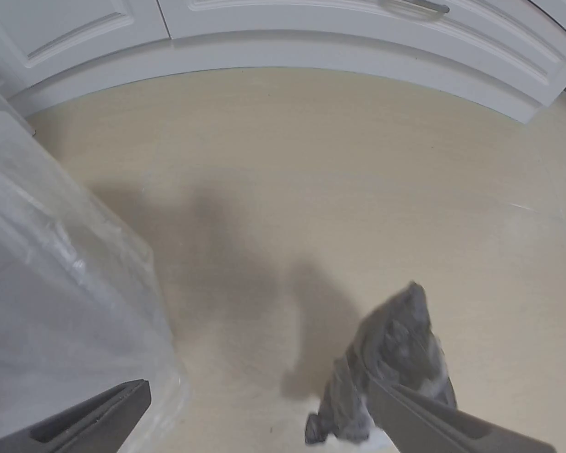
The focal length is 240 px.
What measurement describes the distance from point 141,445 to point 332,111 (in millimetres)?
549

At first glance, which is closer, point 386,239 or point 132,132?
point 386,239

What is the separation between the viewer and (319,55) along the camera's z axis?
40.4cm

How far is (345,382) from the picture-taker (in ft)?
0.476

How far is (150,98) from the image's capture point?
0.401m

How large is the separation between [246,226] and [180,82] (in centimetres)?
35.3

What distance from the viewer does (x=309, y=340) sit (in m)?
0.239

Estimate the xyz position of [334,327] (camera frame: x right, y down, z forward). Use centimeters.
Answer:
(5.9, 10.9, 24.6)

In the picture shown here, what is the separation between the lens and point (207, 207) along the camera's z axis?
0.303m

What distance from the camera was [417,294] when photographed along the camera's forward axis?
0.108 meters

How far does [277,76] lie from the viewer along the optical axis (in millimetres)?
419

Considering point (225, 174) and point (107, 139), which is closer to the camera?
point (225, 174)

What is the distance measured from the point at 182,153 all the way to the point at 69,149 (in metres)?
0.268

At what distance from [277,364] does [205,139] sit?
0.329m

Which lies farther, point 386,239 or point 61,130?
point 61,130

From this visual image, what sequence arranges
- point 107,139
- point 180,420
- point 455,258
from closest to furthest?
point 180,420, point 455,258, point 107,139

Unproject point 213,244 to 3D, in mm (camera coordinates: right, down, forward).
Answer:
(-85, 21, 282)

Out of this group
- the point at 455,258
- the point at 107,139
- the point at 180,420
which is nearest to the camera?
the point at 180,420

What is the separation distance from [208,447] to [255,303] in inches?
6.97

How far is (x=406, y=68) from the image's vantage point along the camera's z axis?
40.3 centimetres

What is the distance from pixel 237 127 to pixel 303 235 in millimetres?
204

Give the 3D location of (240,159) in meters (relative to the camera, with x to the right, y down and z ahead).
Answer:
(-0.059, -0.096, 0.334)

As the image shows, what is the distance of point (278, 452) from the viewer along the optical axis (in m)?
0.185
